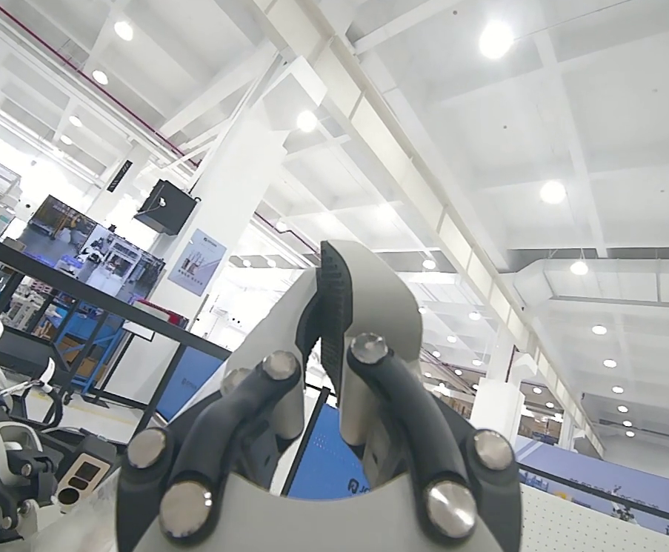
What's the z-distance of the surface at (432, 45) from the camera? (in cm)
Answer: 287.7 cm
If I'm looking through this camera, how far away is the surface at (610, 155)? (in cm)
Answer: 304.6 cm
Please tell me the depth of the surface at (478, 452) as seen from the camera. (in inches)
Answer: 2.8 in
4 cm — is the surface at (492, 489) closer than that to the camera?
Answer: no
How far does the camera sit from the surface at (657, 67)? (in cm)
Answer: 230.8 cm
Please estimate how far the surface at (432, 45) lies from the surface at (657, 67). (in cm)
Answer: 166.0 cm
